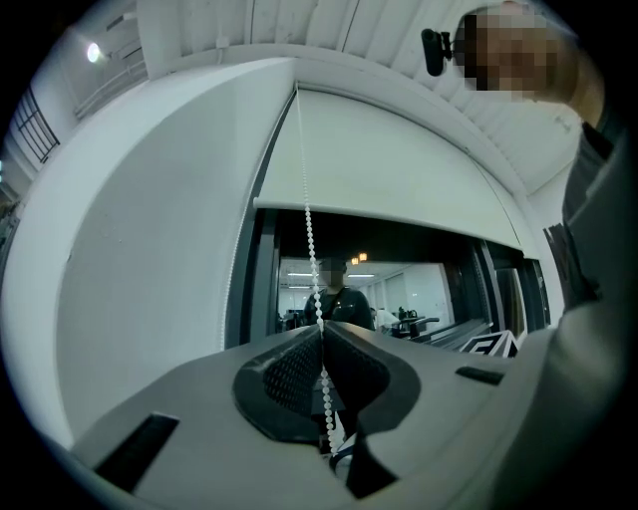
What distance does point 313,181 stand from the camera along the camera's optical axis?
33.1cm

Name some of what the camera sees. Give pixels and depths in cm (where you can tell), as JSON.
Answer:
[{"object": "roller blind", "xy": [389, 169], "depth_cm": 41.0}, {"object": "bead chain", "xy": [310, 248]}]

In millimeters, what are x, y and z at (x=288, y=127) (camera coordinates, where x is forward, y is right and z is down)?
(421, -108, -433)

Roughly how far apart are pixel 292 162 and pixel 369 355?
413 mm

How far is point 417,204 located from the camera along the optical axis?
0.370 m

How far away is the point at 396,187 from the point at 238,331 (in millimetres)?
506

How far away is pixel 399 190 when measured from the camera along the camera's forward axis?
378mm

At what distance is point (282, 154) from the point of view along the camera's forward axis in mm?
356

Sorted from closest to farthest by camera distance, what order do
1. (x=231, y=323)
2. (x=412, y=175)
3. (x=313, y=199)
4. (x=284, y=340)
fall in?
(x=284, y=340) → (x=231, y=323) → (x=313, y=199) → (x=412, y=175)

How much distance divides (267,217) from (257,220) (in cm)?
3.1

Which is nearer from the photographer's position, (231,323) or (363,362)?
(363,362)

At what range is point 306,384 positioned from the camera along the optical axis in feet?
0.250

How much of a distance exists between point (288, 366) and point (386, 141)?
0.732 m

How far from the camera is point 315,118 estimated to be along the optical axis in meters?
0.486

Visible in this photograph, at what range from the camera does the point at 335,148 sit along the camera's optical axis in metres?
0.405

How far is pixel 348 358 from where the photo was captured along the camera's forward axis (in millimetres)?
75

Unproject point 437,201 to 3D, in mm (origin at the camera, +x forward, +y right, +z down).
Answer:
(402, 380, -170)

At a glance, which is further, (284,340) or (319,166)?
(319,166)
